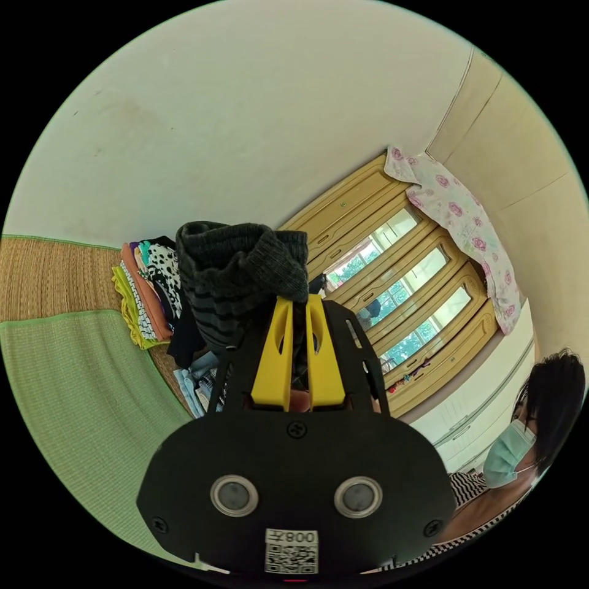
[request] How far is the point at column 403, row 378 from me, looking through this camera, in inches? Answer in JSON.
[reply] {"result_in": 66.3}
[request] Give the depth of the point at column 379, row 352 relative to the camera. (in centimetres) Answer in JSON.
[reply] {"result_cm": 172.1}
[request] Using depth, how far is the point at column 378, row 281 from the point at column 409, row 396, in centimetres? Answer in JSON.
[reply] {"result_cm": 153.2}
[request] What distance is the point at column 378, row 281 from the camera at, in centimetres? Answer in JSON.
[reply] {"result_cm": 156.7}
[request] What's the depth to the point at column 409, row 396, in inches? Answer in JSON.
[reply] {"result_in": 66.6}
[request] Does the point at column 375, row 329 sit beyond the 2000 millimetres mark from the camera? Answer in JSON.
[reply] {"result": false}
